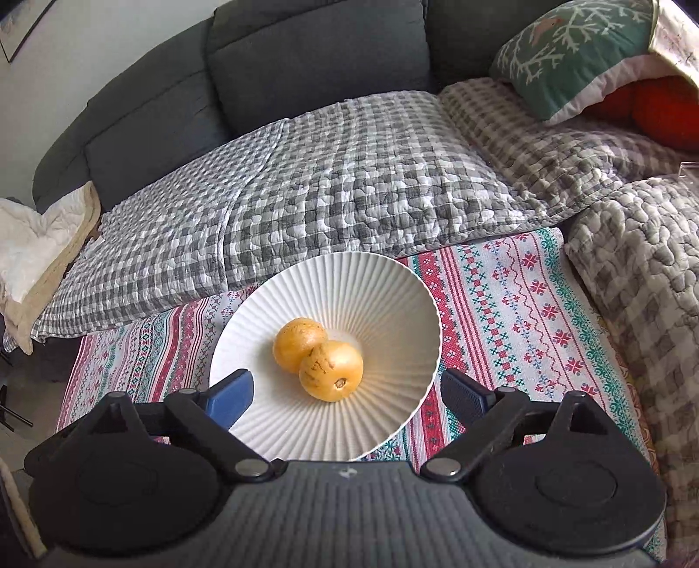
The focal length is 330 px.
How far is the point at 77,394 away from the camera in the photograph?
40.7 centimetres

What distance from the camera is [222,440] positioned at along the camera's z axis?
0.215 ft

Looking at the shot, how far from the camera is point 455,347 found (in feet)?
0.873

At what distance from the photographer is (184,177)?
698 millimetres

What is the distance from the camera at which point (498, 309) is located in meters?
0.271

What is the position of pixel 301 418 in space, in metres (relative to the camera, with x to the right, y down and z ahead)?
(-0.038, 0.102, 0.258)

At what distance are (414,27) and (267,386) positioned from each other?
78.2 cm

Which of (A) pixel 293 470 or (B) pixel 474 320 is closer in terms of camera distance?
(A) pixel 293 470

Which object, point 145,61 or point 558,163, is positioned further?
point 145,61

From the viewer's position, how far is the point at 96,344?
47.7cm

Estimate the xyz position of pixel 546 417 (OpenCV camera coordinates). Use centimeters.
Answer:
(5.8, 3.5, 7.7)

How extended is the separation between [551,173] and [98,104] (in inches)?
52.80

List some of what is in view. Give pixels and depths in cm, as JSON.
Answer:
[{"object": "rounder fruit", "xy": [297, 339], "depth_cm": 27.2}, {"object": "dark grey sofa", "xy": [305, 56], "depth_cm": 61.5}, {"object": "white ribbed plate", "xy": [393, 296], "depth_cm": 28.9}]

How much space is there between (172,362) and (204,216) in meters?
0.221

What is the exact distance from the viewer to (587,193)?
0.254 metres

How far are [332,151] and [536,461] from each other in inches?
20.15

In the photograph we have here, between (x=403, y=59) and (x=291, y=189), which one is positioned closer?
(x=291, y=189)

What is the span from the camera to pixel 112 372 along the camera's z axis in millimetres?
404
